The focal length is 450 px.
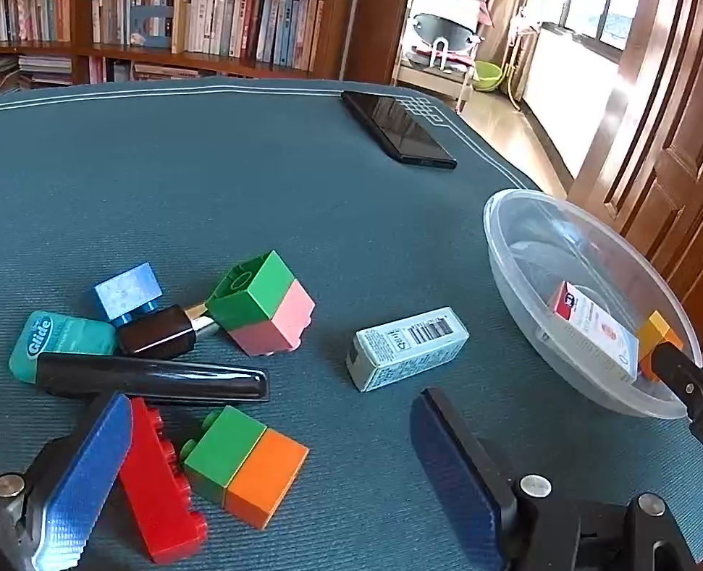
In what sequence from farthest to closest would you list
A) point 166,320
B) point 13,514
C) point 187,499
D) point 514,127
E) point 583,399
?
1. point 514,127
2. point 583,399
3. point 166,320
4. point 187,499
5. point 13,514

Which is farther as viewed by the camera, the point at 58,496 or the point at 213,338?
the point at 213,338

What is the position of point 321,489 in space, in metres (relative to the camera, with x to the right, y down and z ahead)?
(-0.010, 0.090, 0.182)

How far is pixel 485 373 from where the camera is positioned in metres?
0.252

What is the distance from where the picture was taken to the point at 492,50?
4032 millimetres

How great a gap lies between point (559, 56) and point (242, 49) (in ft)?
10.886

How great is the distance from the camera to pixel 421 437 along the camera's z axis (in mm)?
107

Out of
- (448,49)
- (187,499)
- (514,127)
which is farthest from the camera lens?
(514,127)

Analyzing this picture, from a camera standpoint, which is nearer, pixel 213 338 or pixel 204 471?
pixel 204 471

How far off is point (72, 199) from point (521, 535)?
32.3cm

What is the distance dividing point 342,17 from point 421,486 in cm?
112.1

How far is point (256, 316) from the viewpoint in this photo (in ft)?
0.653

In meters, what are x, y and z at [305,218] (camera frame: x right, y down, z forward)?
(-0.032, -0.048, 0.312)

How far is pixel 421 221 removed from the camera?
1.131 feet

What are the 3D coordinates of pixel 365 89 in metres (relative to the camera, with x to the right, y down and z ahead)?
(0.027, -0.257, 0.549)

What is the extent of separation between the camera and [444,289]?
294mm

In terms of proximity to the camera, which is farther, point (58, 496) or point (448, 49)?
point (448, 49)

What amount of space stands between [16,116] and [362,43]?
40.13 inches

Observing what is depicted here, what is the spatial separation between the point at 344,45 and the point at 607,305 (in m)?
1.065

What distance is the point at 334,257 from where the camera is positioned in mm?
289

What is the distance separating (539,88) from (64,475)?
14.359ft

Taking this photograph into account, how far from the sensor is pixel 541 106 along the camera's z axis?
135.61 inches

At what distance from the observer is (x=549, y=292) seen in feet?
1.033
